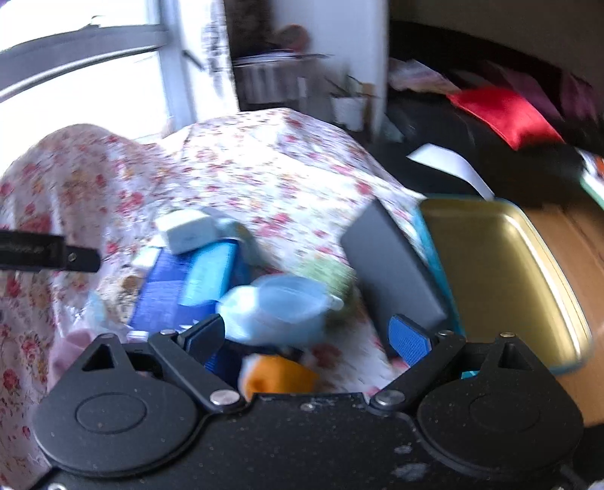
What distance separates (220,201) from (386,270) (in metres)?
0.282

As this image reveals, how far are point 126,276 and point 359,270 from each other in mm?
252

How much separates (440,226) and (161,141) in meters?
0.636

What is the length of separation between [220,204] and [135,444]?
1.314 ft

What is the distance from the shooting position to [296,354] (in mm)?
190

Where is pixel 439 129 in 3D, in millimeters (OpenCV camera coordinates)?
(448, -411, 828)

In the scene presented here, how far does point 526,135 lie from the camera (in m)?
0.746

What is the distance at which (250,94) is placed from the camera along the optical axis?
799 mm

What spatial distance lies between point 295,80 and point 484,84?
1.402m

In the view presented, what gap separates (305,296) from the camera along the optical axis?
0.662ft

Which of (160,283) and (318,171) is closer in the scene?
(160,283)

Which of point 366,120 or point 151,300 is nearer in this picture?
point 151,300

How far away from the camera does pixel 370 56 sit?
3.076ft

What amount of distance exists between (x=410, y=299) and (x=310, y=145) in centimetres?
42.5

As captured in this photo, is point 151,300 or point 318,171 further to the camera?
point 318,171

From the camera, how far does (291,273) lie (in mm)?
304

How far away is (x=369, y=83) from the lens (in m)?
1.017

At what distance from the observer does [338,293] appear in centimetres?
22.3

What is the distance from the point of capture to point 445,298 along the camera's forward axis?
0.199 meters

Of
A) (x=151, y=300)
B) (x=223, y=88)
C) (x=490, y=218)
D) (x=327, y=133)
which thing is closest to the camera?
(x=151, y=300)

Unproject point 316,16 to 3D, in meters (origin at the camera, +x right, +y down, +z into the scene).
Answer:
(0.031, -0.931, 0.838)

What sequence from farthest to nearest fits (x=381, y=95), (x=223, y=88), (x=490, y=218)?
1. (x=381, y=95)
2. (x=223, y=88)
3. (x=490, y=218)

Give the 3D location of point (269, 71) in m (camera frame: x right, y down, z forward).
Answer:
(-0.120, -0.550, 0.737)
